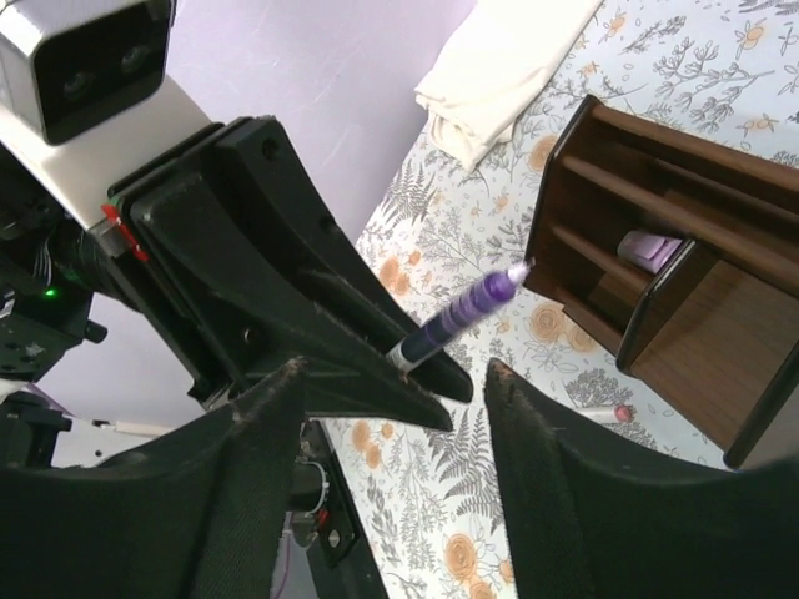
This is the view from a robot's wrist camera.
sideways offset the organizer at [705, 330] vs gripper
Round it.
To line the gripper up with the organizer at [705, 330], it needs to move 17 cm to the right.
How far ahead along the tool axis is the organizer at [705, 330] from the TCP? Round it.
The fingertips would draw level with the organizer at [705, 330] after a forward move of 8 cm.
